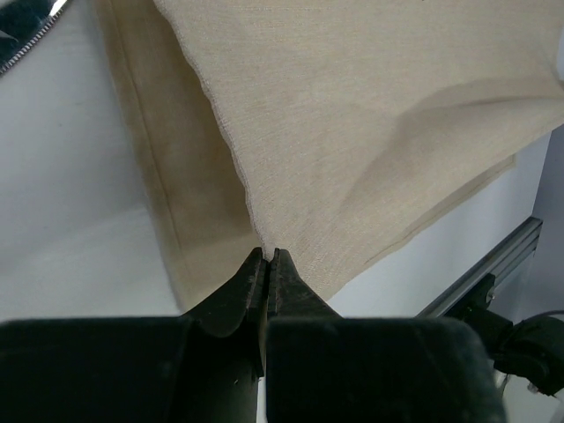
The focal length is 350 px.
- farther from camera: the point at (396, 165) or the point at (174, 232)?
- The point at (396, 165)
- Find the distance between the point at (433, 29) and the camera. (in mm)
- 287mm
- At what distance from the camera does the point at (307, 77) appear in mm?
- 219mm
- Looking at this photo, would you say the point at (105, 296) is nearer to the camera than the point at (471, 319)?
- Yes
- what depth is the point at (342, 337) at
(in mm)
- 32mm
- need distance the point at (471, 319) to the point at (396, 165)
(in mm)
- 339mm
